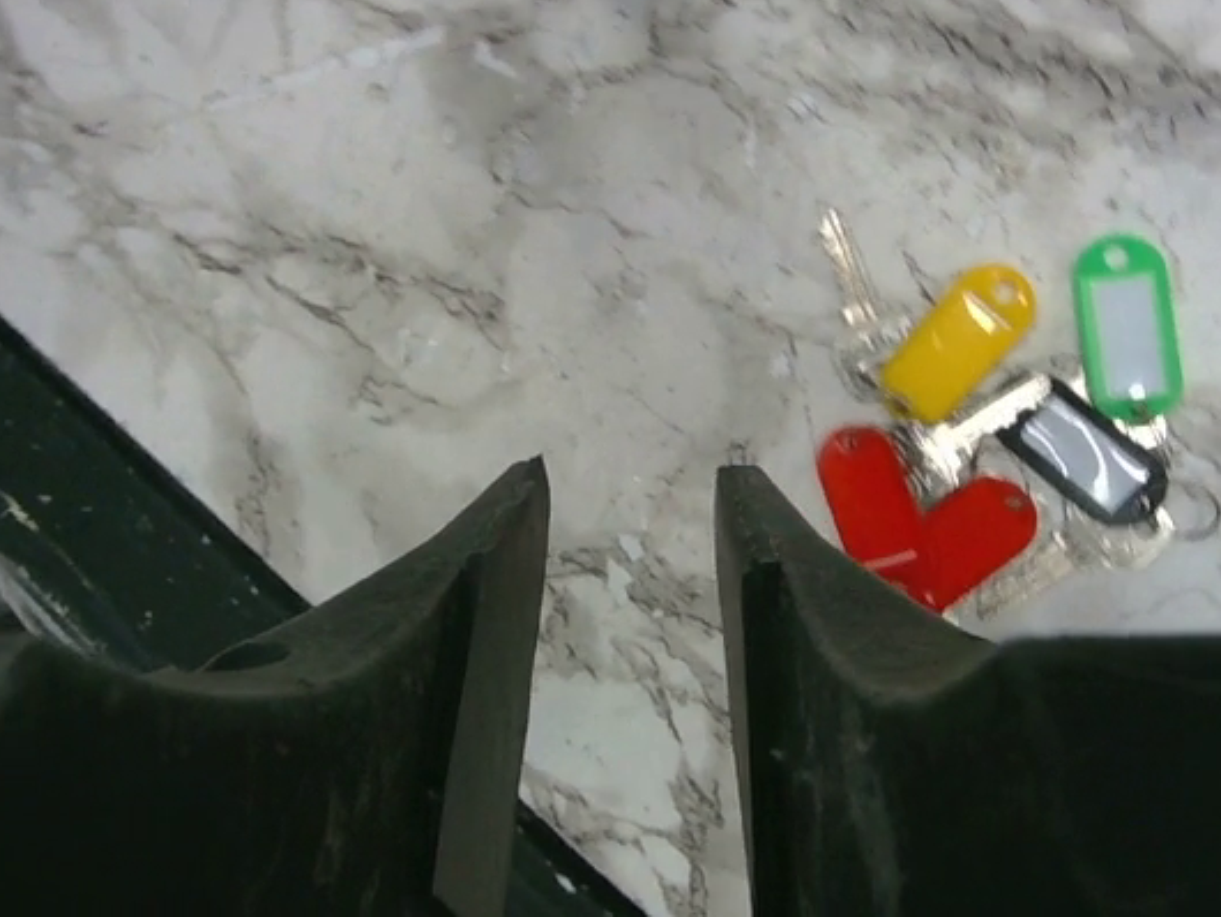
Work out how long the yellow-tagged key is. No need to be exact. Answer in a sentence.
The overall length of the yellow-tagged key works out to 5 cm.
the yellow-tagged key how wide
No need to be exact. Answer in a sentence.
In reality, the yellow-tagged key is 2 cm wide.
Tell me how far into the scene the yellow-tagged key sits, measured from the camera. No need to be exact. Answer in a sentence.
The distance from the camera to the yellow-tagged key is 24 cm.
